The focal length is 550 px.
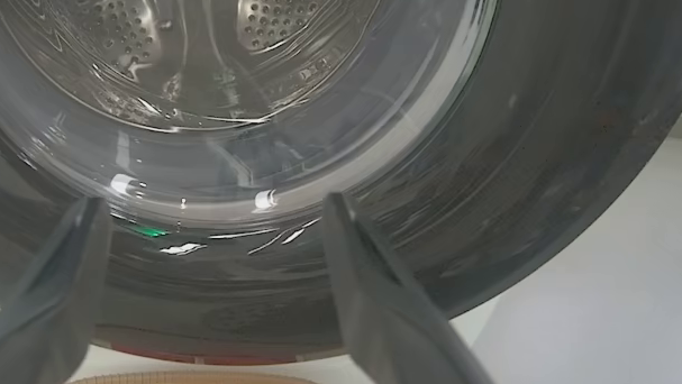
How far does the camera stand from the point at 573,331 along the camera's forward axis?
0.962 meters

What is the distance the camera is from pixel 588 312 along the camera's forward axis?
1.013 meters

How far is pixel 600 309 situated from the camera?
1027 mm

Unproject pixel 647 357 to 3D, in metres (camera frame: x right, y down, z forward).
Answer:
(0.464, 0.253, 0.960)

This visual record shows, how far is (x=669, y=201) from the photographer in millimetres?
1447

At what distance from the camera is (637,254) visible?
3.983 feet

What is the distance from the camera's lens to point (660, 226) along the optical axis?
1.334 metres

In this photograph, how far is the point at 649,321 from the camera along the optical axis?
103.8 cm

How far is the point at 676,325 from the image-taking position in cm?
105.1

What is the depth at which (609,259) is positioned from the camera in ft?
3.820
